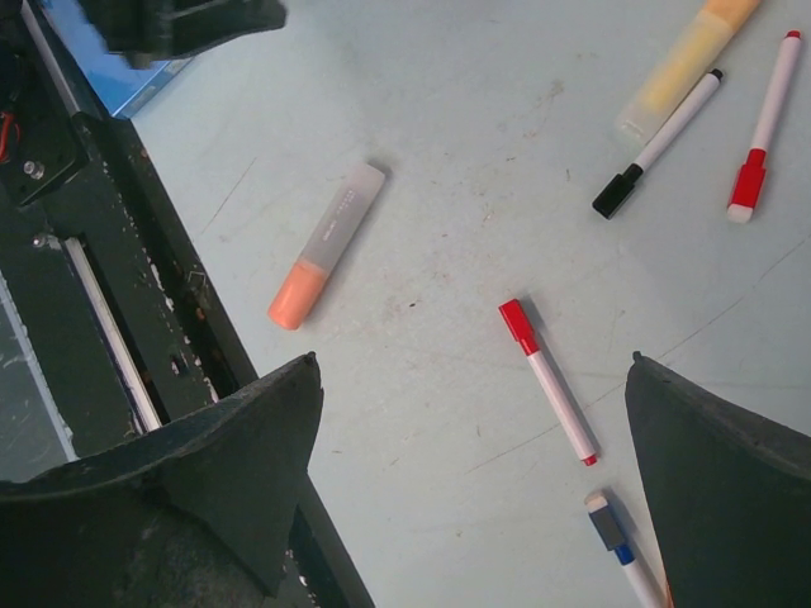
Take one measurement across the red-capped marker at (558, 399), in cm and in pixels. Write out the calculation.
Actual span ≈ 10.3 cm
Edges: (508, 303), (592, 464)
Span in the image = √((592 − 508)² + (464 − 303)²) = 182 px
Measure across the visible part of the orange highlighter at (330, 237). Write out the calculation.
Actual span ≈ 11.7 cm
Edges: (280, 324), (372, 167)
Span in the image = √((372 − 280)² + (324 − 167)²) = 182 px
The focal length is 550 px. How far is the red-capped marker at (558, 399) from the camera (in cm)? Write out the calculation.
Depth = focal length × actual span ÷ span in the image = 550 × 10.3 ÷ 182 = 31.1 cm
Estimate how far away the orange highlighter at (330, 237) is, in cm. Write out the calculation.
Depth = focal length × actual span ÷ span in the image = 550 × 11.7 ÷ 182 = 35.4 cm
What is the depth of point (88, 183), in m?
0.411
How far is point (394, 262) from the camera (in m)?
0.353
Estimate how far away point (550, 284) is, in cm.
33.0
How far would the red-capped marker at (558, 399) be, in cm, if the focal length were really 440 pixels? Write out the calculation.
Depth = focal length × actual span ÷ span in the image = 440 × 10.3 ÷ 182 = 24.9 cm
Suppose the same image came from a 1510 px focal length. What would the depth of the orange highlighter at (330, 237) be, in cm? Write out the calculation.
Depth = focal length × actual span ÷ span in the image = 1510 × 11.7 ÷ 182 = 97.1 cm
